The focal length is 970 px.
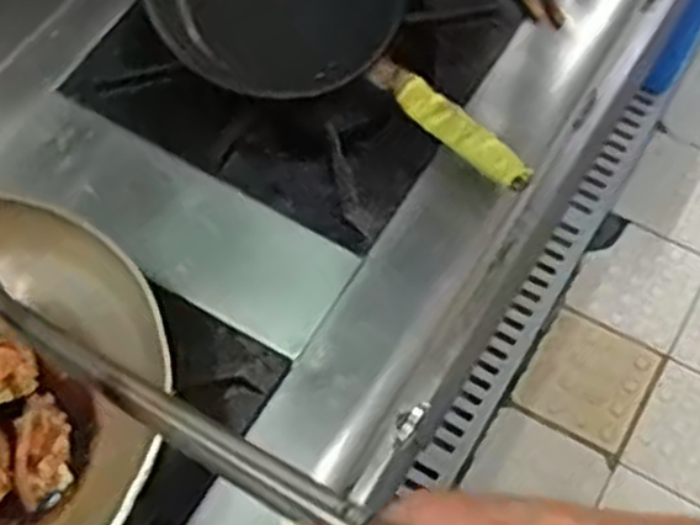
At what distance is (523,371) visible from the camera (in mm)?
1568

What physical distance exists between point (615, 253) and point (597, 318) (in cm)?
13.3

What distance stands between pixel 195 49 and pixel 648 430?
1.033 meters

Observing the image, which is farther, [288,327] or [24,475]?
[288,327]

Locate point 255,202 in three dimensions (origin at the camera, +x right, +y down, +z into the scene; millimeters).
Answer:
(-75, -48, 797)

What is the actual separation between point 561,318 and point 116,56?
96.7 cm

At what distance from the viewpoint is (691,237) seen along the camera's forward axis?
5.532 ft

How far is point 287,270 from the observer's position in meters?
0.780

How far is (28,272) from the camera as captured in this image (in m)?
0.704

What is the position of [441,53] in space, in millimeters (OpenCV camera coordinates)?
(84, -190, 879)

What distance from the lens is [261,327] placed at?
2.502ft

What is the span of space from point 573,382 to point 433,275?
83.6 cm

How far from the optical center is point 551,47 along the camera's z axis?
887mm

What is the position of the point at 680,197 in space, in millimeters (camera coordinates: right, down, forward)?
(603, -118, 1713)

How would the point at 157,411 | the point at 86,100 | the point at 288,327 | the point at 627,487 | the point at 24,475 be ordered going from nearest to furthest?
1. the point at 157,411
2. the point at 24,475
3. the point at 288,327
4. the point at 86,100
5. the point at 627,487

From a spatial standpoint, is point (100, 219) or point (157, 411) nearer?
point (157, 411)

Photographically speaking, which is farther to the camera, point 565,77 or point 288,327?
point 565,77

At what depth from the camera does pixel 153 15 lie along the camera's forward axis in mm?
807

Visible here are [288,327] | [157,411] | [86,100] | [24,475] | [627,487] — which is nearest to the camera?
[157,411]

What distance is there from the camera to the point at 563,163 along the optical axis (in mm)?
1011

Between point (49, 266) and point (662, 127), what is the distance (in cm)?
134.7

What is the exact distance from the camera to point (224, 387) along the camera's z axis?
0.729 m

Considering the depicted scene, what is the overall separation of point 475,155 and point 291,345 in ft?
0.686
